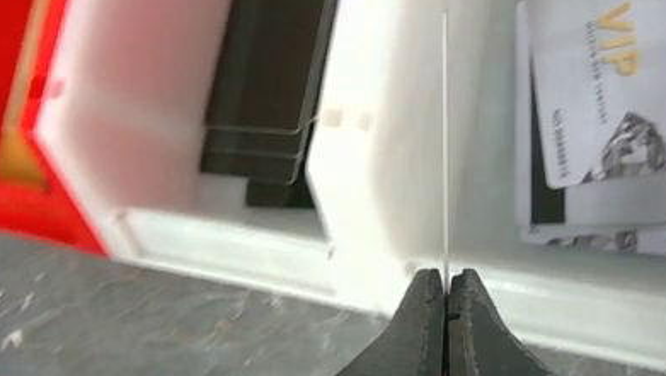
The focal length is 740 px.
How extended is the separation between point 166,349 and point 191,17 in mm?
141

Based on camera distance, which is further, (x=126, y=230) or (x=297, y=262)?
(x=126, y=230)

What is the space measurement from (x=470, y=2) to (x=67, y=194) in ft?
0.54

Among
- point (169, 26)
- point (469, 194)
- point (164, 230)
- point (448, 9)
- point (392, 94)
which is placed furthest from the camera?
point (169, 26)

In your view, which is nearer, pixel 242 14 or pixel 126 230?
pixel 126 230

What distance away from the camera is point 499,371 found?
0.293ft

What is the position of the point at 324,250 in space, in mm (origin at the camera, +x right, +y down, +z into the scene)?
(-2, 21, 252)

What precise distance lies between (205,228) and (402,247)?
82 mm

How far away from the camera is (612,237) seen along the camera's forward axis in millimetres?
241

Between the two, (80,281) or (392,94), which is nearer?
(392,94)

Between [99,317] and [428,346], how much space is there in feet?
0.92

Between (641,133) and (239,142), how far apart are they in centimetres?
16.3

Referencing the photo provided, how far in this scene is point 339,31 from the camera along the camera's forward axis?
0.22 metres

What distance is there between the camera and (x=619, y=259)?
23.9 cm

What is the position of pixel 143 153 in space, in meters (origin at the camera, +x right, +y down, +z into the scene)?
(-0.072, -0.013, 0.303)

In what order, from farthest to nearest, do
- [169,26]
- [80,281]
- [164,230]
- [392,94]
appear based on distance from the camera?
1. [80,281]
2. [169,26]
3. [164,230]
4. [392,94]

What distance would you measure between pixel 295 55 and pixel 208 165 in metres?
0.06

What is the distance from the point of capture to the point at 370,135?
0.689ft

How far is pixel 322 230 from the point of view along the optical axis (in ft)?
0.90

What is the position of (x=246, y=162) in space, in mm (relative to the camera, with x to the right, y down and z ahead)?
(-34, -10, 313)

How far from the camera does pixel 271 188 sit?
30.8cm

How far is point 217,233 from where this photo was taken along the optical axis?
274 mm

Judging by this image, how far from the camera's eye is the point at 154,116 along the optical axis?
1.007ft
